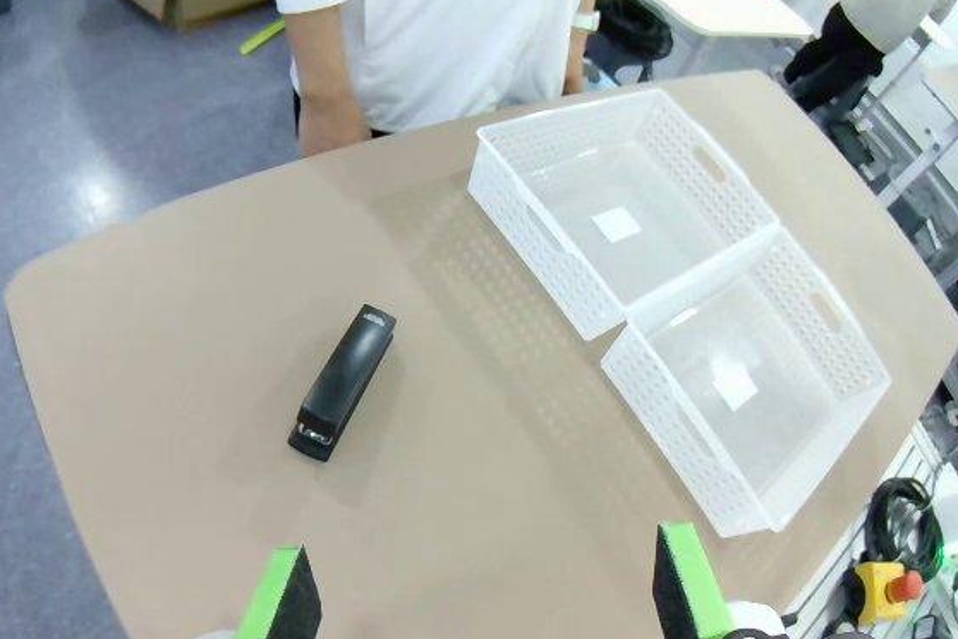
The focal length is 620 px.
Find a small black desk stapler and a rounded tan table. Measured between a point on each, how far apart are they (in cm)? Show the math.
Small black desk stapler: at (344, 383), depth ≈ 41.9 cm
Rounded tan table: at (163, 387), depth ≈ 44.0 cm
Difference in the image plane ≈ 14.1 cm
Depth difference = 44.0 − 41.9 = 2.1 cm
Straight-line distance = √(difference in the image plane² + depth difference²) = √(14.1² + 2.1²) = 14.3 cm
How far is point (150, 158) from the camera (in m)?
1.639
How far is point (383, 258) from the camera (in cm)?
53.5
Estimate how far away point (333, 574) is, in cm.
41.2
